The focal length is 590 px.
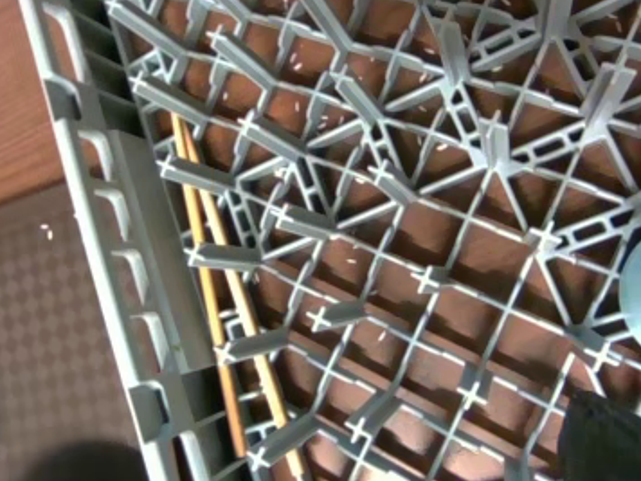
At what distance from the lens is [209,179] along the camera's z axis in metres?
0.37

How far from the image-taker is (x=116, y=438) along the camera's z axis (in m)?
0.41

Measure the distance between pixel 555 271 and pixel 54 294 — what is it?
349 mm

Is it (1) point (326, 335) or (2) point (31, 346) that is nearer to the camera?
(1) point (326, 335)

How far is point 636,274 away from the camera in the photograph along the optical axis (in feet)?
0.93

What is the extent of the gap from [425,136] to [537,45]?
7.6cm

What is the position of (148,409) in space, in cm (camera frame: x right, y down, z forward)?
(-9.2, 9.0, 30.4)

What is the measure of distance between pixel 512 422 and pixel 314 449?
0.12 m

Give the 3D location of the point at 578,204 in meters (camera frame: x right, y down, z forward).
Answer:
(0.136, -0.019, 0.324)

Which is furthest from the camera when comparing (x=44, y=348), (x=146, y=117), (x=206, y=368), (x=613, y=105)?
(x=44, y=348)

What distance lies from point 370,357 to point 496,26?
20.5 cm

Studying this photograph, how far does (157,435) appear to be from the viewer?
301 mm

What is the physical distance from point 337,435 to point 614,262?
7.01 inches

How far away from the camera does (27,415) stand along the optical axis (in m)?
0.43

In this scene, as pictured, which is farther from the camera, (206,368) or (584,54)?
(206,368)

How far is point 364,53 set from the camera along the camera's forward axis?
0.36 m

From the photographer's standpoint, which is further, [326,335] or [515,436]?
[326,335]

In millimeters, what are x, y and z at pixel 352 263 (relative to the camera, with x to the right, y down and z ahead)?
(18, 14, 364)

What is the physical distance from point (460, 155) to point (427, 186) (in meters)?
0.03

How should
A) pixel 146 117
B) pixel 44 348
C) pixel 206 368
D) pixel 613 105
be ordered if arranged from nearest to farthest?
pixel 613 105
pixel 206 368
pixel 146 117
pixel 44 348

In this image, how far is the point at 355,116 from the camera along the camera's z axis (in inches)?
14.27

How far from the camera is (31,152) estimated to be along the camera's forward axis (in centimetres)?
45.7

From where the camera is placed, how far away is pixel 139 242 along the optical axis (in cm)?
34.9
